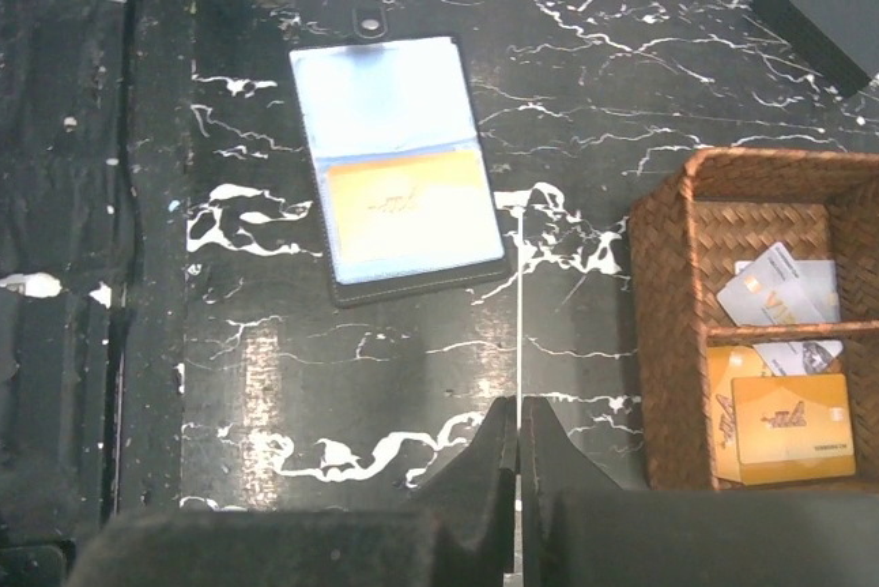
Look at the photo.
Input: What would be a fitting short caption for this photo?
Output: Sorting cards on a marbled surface
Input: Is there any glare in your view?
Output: Yes, on the dark surface and the clear sleeves
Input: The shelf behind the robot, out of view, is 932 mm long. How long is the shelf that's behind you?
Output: The shelf behind me is 932 mm long.
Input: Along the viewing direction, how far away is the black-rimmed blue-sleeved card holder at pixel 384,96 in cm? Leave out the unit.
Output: 34.5
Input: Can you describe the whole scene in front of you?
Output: My gripper points over a black surface with white marble-like veins. An open card holder with clear sleeves lies ahead, with a yellow card in one sleeve. To the right is a divided woven basket holding yellow and silver cards.
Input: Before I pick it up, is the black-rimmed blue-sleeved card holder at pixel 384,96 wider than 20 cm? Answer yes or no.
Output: No
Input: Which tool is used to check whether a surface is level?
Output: A spirit level
